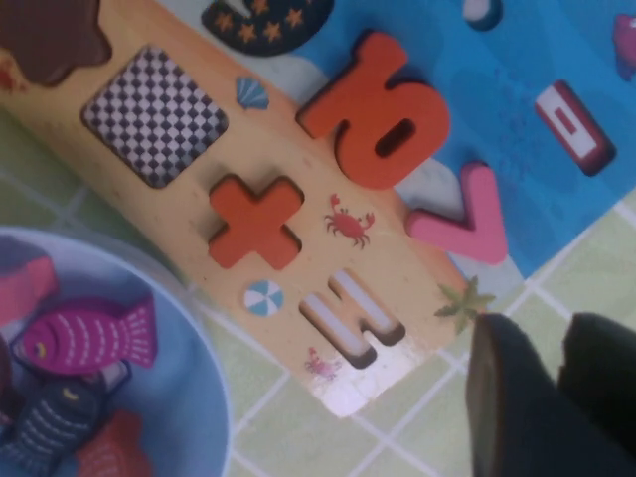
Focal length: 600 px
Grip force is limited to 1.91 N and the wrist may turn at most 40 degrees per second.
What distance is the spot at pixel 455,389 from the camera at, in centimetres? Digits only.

22.7

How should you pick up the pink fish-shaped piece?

Grip it gently across the sides of its body and lift it straight up.

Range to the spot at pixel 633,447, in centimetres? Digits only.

6.9

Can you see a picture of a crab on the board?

Yes, there is one.

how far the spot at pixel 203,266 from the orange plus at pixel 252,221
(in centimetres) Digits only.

2.5

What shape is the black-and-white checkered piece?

Square with rounded corners

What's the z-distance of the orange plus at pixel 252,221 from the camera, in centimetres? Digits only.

19.3

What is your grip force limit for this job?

The grip force limit is 1.91 N.

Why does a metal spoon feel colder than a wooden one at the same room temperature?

Metal conducts heat away from your skin faster than wood does.

